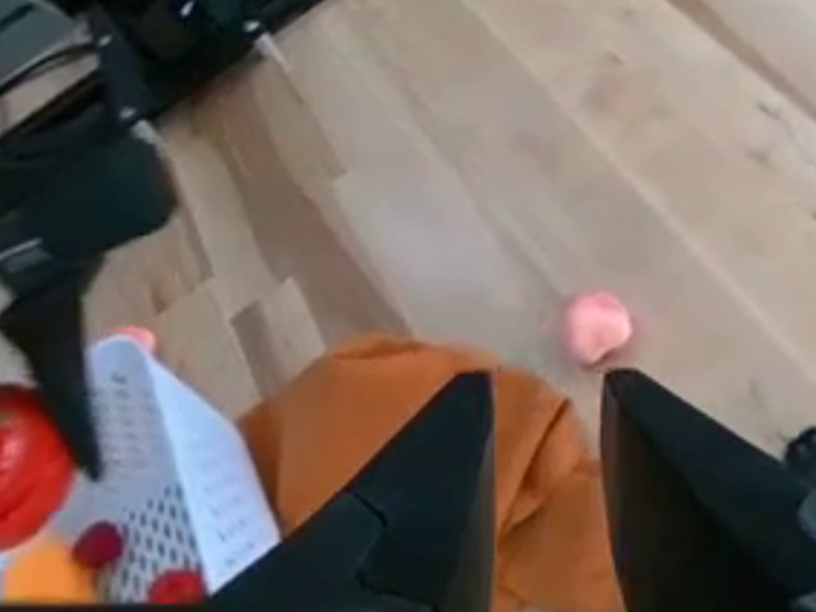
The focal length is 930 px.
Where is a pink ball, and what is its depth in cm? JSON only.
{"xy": [601, 328], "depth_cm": 41.6}
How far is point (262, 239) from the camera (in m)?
0.56
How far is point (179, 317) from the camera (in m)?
0.55
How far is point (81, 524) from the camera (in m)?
0.46
